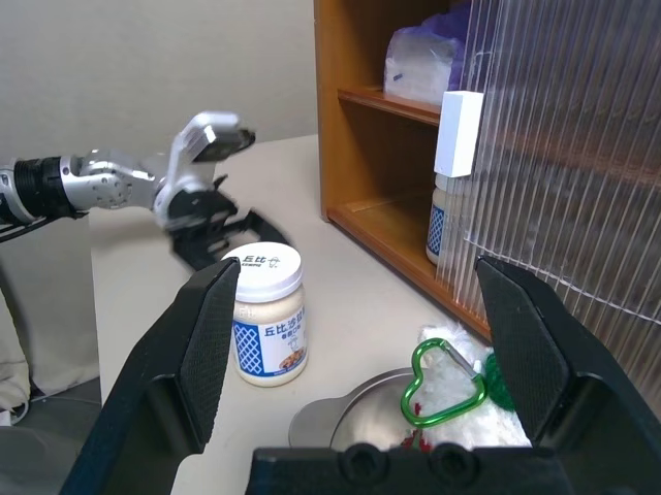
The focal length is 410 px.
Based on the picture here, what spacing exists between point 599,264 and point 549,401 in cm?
20.4

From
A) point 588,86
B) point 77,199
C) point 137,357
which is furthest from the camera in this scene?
point 77,199

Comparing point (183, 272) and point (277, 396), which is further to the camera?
point (183, 272)

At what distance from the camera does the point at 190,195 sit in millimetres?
377

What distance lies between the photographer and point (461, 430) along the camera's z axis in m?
0.190

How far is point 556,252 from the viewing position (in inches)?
10.11

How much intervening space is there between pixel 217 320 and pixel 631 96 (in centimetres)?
22.8

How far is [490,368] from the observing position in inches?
7.54

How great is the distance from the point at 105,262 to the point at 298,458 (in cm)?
43.4

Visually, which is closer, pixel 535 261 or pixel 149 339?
pixel 149 339

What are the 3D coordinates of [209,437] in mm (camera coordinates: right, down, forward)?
(-23, 37, 80)

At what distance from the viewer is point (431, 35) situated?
0.324m

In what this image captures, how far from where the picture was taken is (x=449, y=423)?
193 millimetres

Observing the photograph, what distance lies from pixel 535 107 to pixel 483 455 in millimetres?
238

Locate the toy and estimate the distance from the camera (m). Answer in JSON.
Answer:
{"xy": [454, 387], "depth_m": 0.201}

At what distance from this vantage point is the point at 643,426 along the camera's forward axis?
2.37 inches

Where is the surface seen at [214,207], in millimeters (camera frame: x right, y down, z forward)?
(-102, -35, 375)

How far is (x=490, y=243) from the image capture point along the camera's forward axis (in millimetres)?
298
